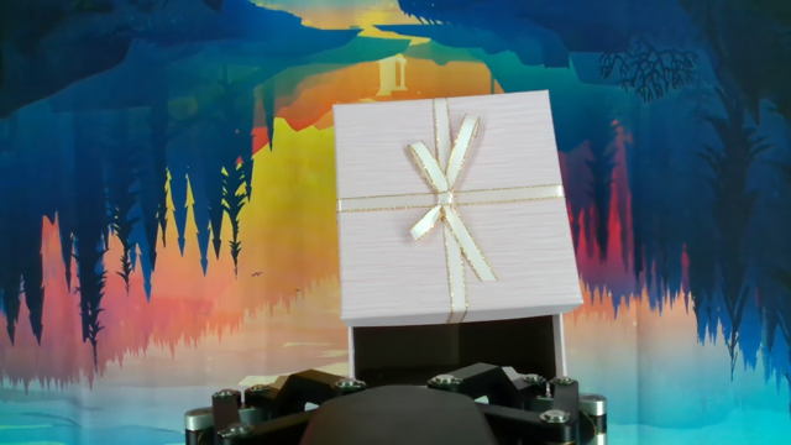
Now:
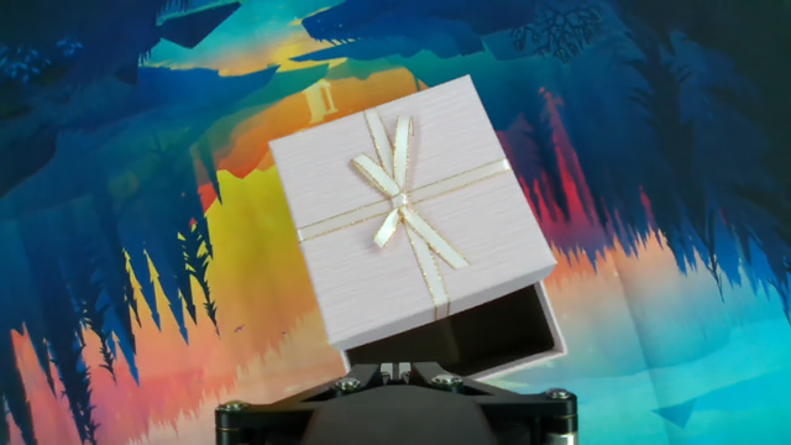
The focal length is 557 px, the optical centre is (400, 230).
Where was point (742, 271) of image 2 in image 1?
[759, 355]
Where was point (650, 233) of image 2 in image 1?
[680, 293]
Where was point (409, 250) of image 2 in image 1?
[442, 249]
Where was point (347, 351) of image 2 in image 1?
[355, 328]
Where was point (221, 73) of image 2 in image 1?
[304, 22]
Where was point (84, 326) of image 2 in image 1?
[111, 232]
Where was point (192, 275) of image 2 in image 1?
[225, 210]
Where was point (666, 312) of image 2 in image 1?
[673, 374]
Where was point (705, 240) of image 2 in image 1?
[732, 315]
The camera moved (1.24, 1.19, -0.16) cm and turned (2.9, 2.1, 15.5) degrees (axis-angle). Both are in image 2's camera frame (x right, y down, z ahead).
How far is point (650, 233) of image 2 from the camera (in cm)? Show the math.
Match in image 1: (680, 293)
Lens distortion: small
Without the rotation = (680, 293) rotated by (-2.9, -2.1, -15.5) degrees = (666, 246)
Shift in x = 666 − 650 = 16 px
Pixels from centre = 666 − 400 = 266 px
Depth = (focal length × move right − pixels from centre × move ahead) ÷ shift = (557 × 1.24 − 266 × (-0.16)) ÷ 16 = (690.68 − (-42.56)) ÷ 16 = 733.24 ÷ 16 = 45.8 cm
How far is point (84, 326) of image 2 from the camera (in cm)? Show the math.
Match in image 1: (111, 232)
Lens distortion: small
Without the rotation = (111, 232) rotated by (-2.9, -2.1, -15.5) degrees = (99, 342)
Shift in y = 342 − 326 = 16 px
Pixels from centre = 342 − 230 = 112 px
Depth = (focal length × move down − pixels from centre × move ahead) ÷ shift = (557 × 1.19 − 112 × (-0.16)) ÷ 16 = (662.83 − (-17.92)) ÷ 16 = 680.75 ÷ 16 = 42.5 cm
